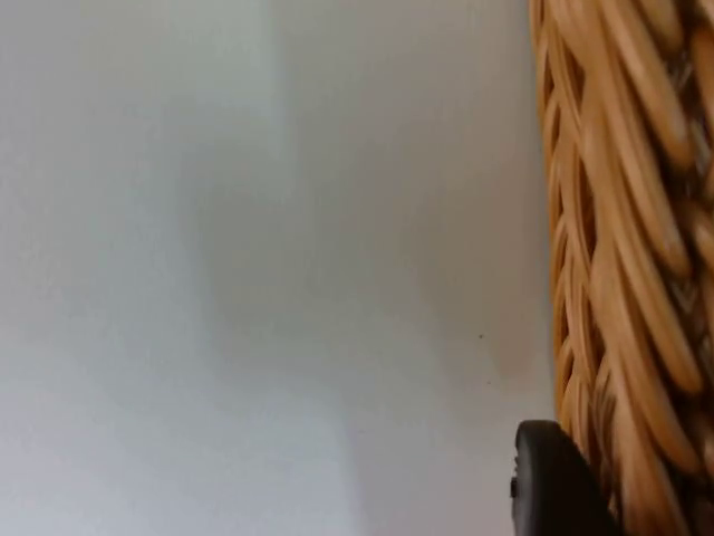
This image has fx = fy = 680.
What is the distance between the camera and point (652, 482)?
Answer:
8 centimeters
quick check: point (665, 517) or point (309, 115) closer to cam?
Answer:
point (665, 517)
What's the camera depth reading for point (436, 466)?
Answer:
15 centimeters
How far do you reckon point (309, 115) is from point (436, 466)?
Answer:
8 centimeters
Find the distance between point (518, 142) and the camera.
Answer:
14 centimeters
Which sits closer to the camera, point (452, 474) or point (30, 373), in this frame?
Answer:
point (30, 373)
